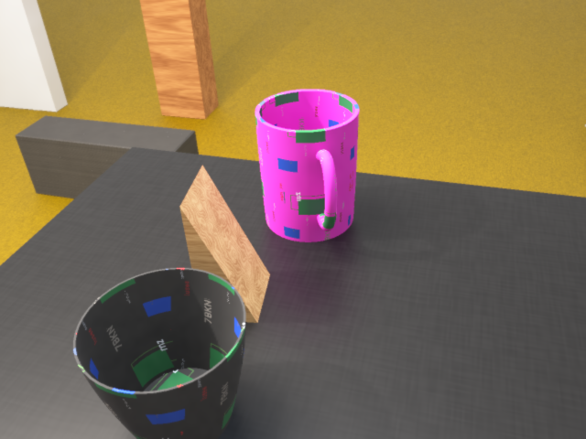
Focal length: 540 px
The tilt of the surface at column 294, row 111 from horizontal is 90 deg.
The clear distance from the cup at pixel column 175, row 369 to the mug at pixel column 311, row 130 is 0.132 m.
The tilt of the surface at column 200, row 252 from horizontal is 90 deg.
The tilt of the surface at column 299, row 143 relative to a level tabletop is 90 deg.
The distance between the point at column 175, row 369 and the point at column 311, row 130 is 0.208 m.
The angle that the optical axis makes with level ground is 35 deg.
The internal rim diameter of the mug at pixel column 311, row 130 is 0.082 m.
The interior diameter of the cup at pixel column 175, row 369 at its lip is 0.093 m.
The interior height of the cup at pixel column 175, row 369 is 0.078 m.
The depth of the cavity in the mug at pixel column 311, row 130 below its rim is 0.107 m.
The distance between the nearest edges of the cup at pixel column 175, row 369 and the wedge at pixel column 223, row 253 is 0.035 m.
